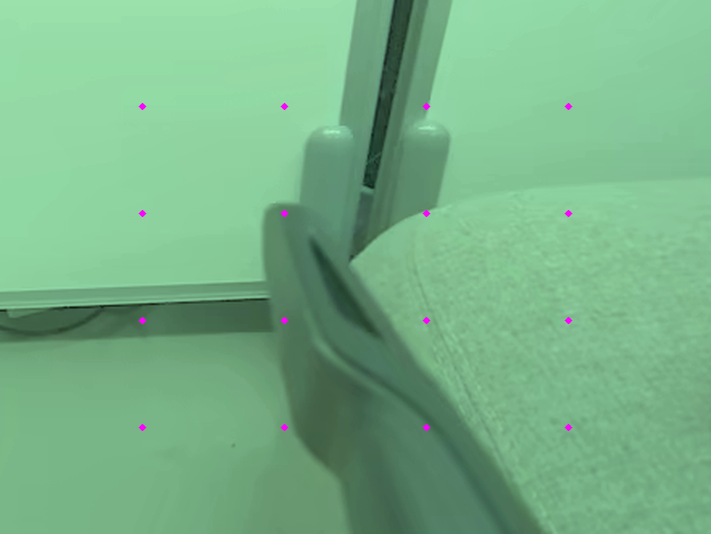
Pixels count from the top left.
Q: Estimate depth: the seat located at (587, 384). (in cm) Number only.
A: 30.3
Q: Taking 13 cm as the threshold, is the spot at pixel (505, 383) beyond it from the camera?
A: Yes.
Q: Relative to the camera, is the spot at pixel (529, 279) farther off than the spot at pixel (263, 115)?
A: No.
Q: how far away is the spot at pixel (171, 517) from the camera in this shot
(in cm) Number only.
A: 63.1
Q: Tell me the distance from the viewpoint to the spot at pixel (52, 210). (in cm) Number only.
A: 64.1
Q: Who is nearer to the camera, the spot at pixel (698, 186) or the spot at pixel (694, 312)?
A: spot at pixel (694, 312)
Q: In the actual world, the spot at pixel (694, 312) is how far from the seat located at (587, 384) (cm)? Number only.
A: 5.6
